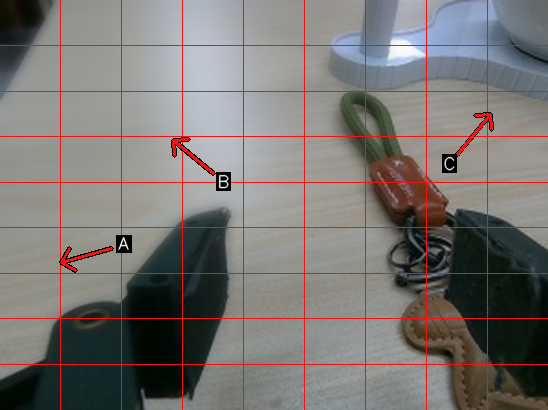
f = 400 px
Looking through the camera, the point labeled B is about twenty-one centimetres away.
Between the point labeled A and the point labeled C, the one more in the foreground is the point labeled A.
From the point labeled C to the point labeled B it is eighteen centimetres.
